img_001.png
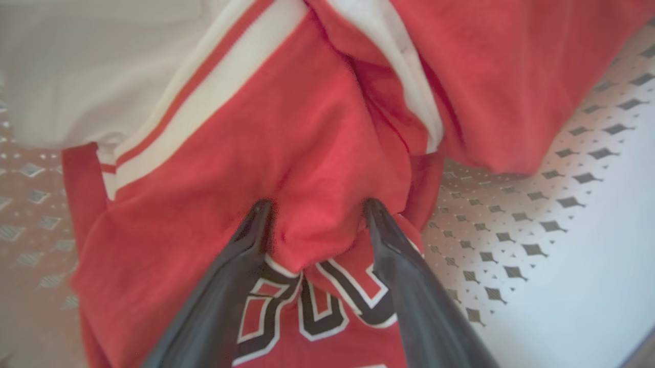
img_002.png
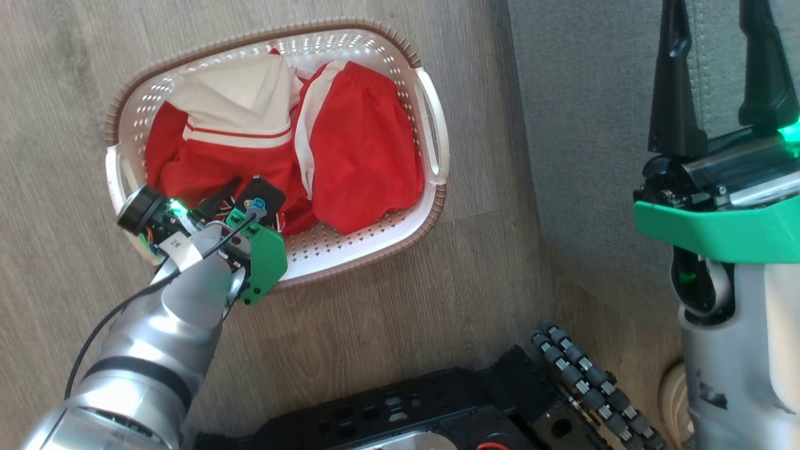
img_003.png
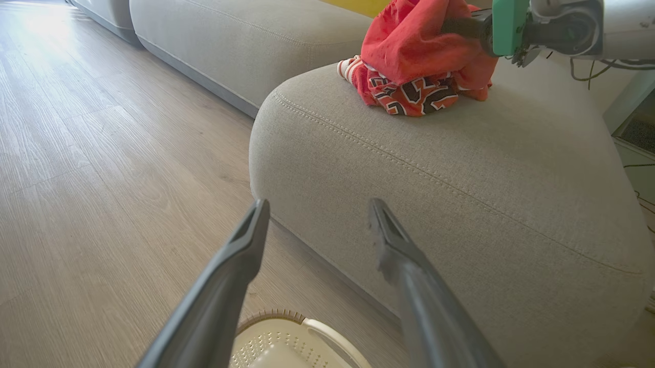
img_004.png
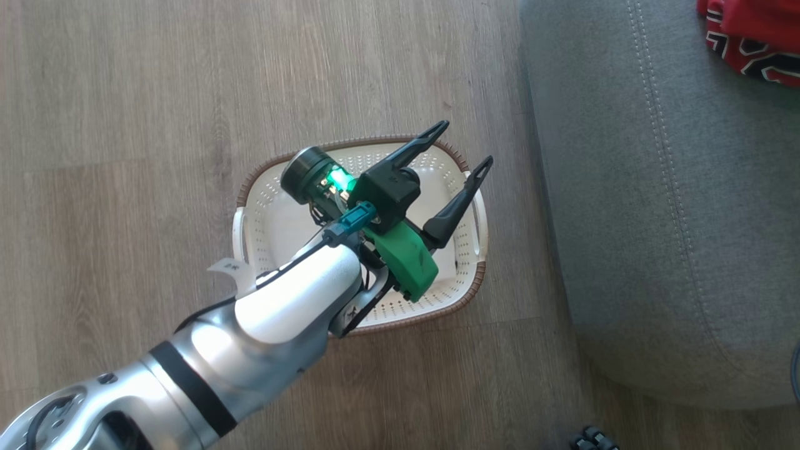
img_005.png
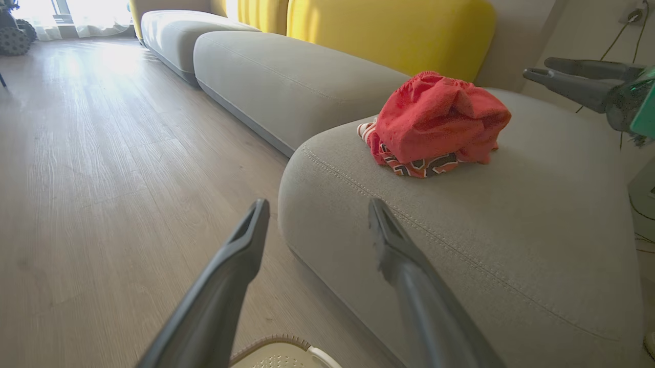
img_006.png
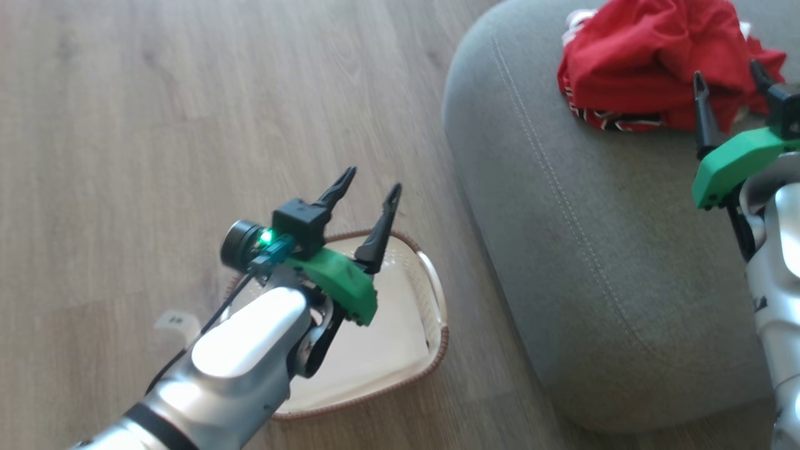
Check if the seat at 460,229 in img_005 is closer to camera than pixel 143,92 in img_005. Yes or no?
Yes.
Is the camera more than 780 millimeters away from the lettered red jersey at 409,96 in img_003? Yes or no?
No.
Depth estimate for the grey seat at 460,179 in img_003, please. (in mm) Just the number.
280
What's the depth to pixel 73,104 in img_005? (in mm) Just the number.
1254
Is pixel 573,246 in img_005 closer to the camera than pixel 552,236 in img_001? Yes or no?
No.
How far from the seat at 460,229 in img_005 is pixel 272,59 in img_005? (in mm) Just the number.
915
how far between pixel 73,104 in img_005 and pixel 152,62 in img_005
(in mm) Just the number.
956
